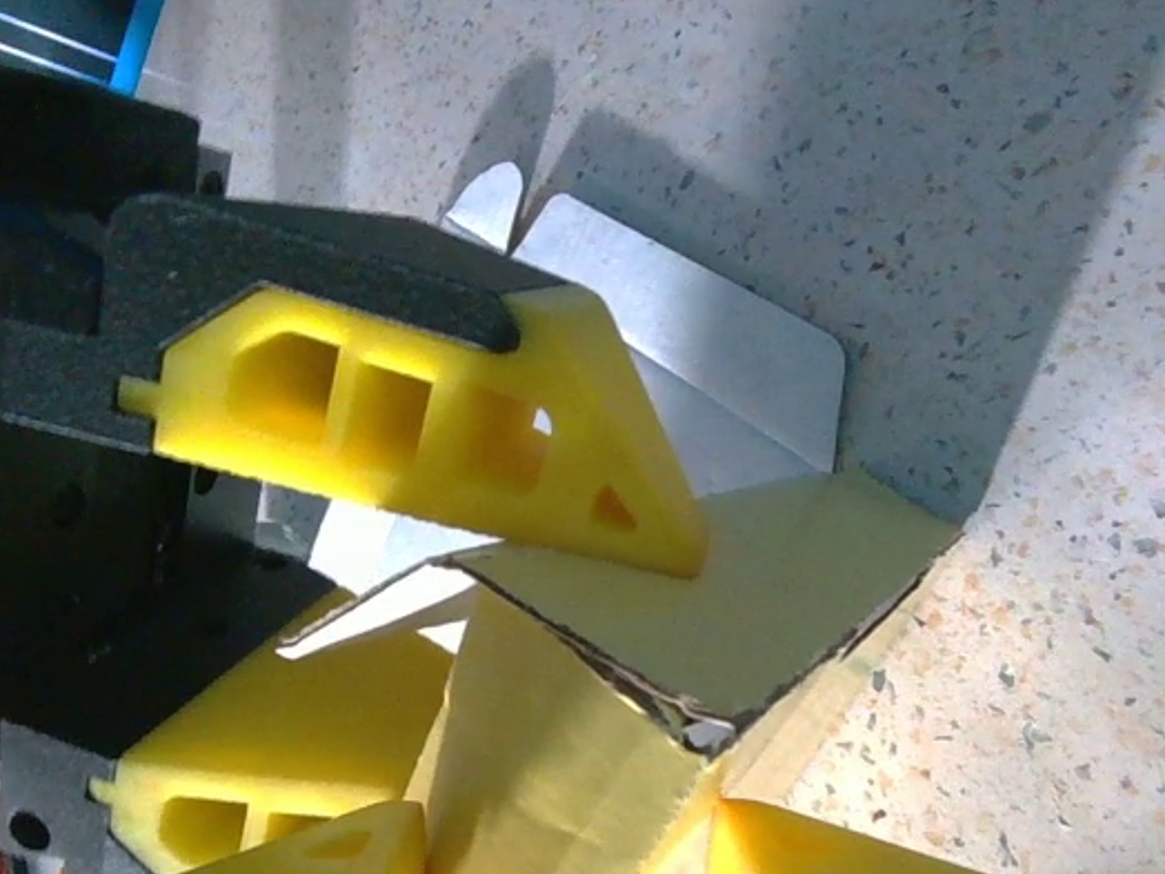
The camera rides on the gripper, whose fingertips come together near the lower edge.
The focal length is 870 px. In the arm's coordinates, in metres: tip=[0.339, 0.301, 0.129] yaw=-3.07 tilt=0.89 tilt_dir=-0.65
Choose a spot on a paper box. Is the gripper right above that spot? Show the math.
Paper box: pixel (608, 688)
Going straight down, the gripper lands at: (567, 843)
Error right in the picture: about 0.016 m
Error up in the picture: about 0.019 m
Picture right, in the arm's axes = (cos(yaw), sin(yaw)) = (cos(-3.07), sin(-3.07)) = (-0.997, -0.072)
Picture up, in the arm's axes = (-sin(yaw), cos(yaw)) = (0.072, -0.997)
Move = error right * picture right + error up * picture up = 0.016 * (-0.997, -0.072) + 0.019 * (0.072, -0.997) = (-0.015, -0.020) m
New position = tip + move = (0.339, 0.301) + (-0.015, -0.020) = (0.324, 0.281) m
Distance to move = sqrt((-0.015)^2 + (-0.020)^2) = 0.025 m
Lined up (within 0.02 m)? 0.025 >= 0.02, so no
